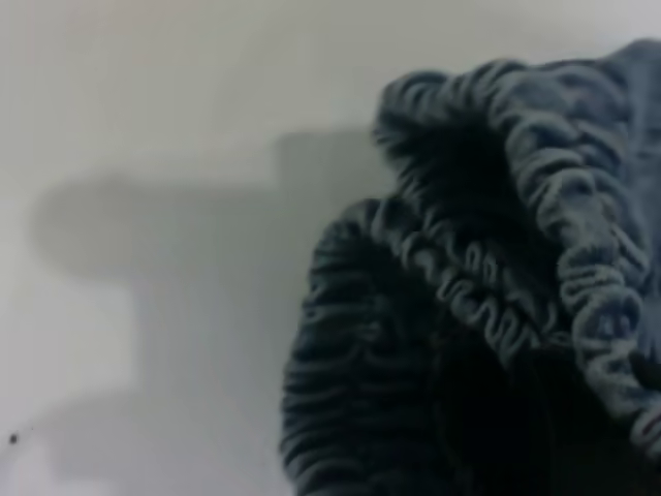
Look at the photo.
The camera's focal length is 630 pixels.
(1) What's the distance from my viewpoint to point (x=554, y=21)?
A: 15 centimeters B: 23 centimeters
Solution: B
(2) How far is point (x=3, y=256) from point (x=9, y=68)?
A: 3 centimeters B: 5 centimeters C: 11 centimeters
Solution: B
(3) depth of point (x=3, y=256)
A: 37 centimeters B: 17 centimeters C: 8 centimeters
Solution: B
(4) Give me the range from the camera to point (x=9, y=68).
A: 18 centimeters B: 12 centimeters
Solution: A
